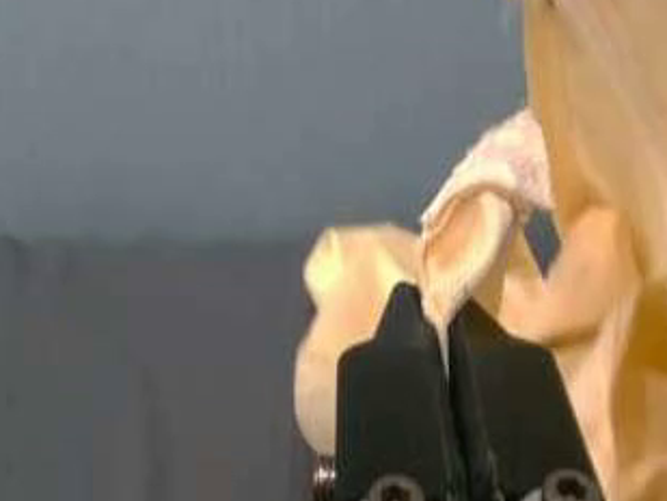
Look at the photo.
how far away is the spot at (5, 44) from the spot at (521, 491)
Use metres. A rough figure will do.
0.50
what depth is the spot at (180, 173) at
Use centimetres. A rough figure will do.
54
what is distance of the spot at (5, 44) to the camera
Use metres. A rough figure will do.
0.51
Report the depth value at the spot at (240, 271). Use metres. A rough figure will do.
0.49
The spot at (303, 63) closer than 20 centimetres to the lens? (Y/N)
N.
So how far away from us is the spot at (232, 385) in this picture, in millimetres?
393
